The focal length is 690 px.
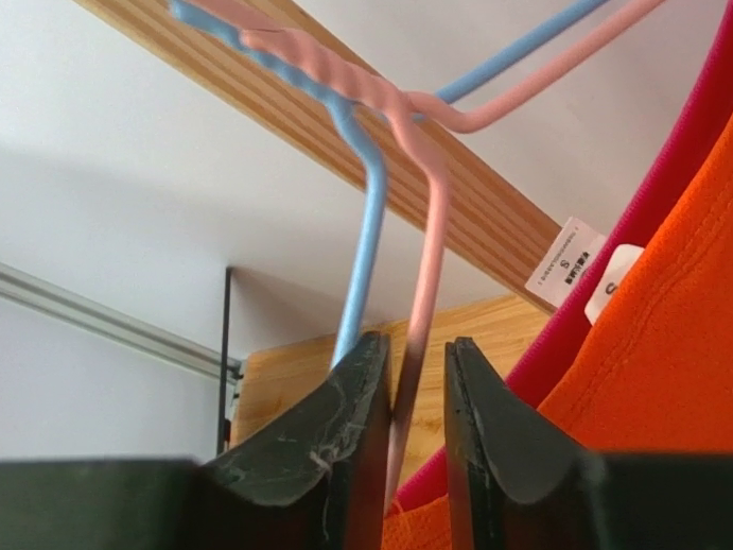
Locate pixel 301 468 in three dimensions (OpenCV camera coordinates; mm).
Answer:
(-7, 22, 78)

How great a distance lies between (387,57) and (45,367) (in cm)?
65.4

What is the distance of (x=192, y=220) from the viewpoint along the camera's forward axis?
68.9cm

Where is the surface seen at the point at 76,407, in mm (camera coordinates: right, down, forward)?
(-369, 170, 904)

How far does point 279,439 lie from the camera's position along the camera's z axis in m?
0.089

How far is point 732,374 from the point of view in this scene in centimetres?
18.6

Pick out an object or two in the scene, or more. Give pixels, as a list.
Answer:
- pink wire hanger (431, 213)
- wooden rail (310, 19)

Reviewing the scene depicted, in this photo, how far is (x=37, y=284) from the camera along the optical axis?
869 millimetres

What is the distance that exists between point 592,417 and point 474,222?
0.224 metres

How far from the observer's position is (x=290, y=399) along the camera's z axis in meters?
0.930

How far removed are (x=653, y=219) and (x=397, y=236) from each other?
49.1 centimetres

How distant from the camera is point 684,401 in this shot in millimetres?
178

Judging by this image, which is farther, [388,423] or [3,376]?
[3,376]

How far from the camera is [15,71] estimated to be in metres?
0.525

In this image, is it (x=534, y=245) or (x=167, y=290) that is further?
(x=167, y=290)

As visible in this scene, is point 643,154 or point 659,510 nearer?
point 659,510

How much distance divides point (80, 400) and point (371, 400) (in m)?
0.898

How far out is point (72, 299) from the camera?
897 millimetres
